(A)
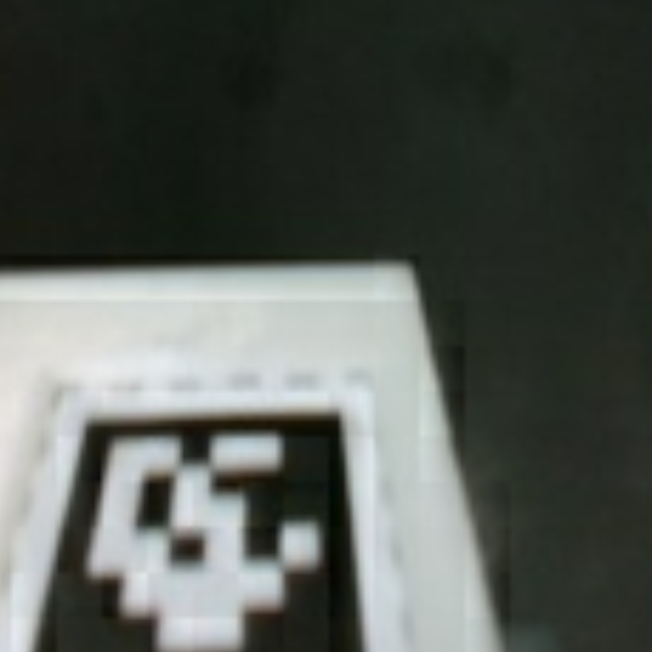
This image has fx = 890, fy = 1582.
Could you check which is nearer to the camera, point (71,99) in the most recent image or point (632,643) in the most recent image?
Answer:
Point (71,99) in the most recent image
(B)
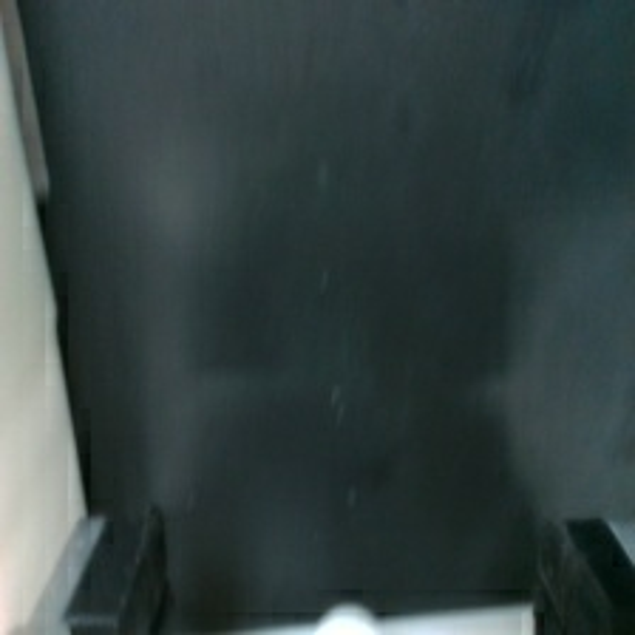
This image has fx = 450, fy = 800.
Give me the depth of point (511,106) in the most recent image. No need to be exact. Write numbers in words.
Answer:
Eighty-eight millimetres
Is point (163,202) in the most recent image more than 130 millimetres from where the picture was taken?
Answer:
Nope
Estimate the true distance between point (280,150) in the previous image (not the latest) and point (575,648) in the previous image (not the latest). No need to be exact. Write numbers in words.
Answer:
Sixty-nine millimetres
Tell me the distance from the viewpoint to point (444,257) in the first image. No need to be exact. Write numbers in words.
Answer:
One hundred thirty-eight millimetres
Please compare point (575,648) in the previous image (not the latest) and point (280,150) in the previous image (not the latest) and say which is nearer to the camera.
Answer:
Point (280,150) in the previous image (not the latest)
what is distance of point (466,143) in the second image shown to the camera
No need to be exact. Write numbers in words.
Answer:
Ninety millimetres
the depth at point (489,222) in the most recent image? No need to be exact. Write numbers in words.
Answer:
Ninety-three millimetres
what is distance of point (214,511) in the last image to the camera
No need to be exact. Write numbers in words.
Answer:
One hundred six millimetres
